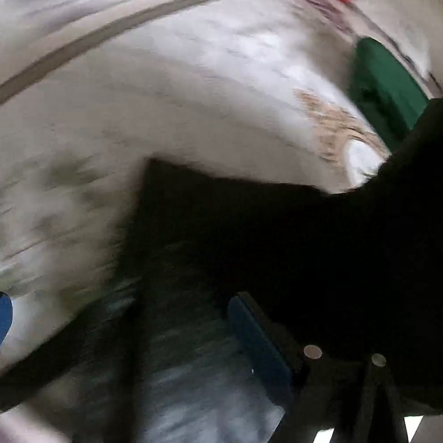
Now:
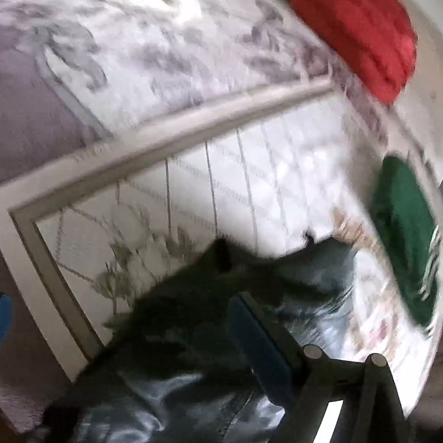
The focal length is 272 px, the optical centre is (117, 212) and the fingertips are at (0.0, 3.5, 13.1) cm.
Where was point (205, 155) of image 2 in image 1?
[95, 59]
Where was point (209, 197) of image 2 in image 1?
[104, 102]
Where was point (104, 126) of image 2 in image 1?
out of view
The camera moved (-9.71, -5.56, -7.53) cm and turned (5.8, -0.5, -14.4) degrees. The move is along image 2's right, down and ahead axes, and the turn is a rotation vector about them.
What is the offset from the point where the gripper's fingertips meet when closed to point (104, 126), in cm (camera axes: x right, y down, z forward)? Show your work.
In image 1: out of view, so can't triangulate
Depth ≈ 32.1 cm
Right of the camera ≈ -1.7 cm
Down from the camera ≈ -10.5 cm
From the fingertips = (right, down, depth) − fingertips = (-1.7, -10.5, 32.1) − (0.0, 3.5, 13.1) = (-1.7, -14.0, 19.0) cm
Between the fingers? no
